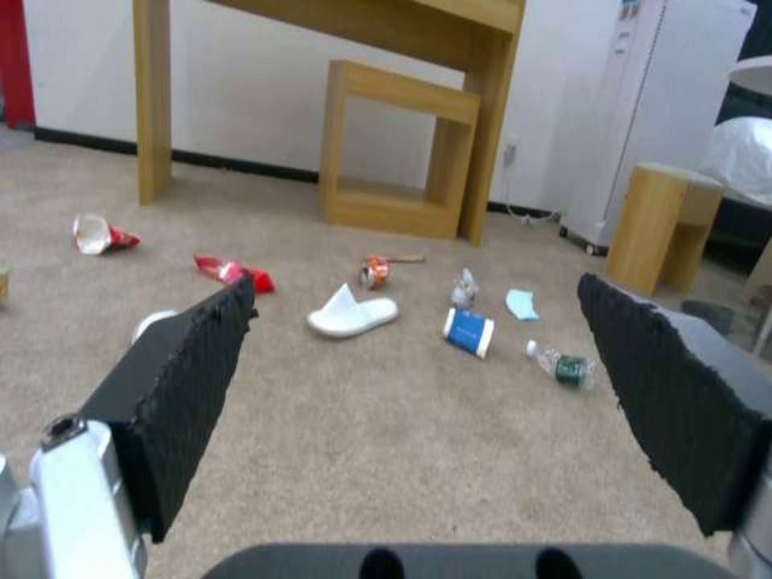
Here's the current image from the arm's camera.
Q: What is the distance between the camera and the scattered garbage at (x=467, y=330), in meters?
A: 0.974 meters
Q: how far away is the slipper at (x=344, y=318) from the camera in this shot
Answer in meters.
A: 0.928 meters
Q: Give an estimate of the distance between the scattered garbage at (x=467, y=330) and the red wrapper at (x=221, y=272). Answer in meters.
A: 0.653 meters
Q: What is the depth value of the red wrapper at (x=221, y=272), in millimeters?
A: 1017 millimeters
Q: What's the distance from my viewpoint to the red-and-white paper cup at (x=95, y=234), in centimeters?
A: 99.5 centimeters
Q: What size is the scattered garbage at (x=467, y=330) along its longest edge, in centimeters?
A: 11.5 centimeters
